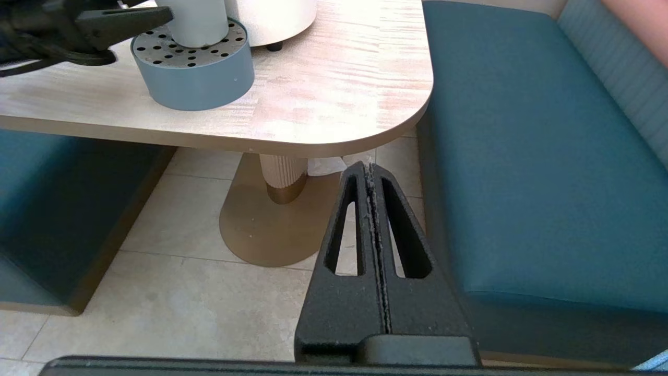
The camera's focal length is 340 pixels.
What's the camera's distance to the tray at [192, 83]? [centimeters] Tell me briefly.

Around 33.4 cm.

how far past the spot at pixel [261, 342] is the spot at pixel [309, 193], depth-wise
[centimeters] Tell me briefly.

33.0 cm farther.

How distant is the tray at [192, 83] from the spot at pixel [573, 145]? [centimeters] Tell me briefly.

83.7 cm or so.

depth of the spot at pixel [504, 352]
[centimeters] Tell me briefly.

Maybe 78.9 cm.

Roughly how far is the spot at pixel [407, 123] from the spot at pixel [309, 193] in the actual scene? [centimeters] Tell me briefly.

Best guess: 90.4 cm.

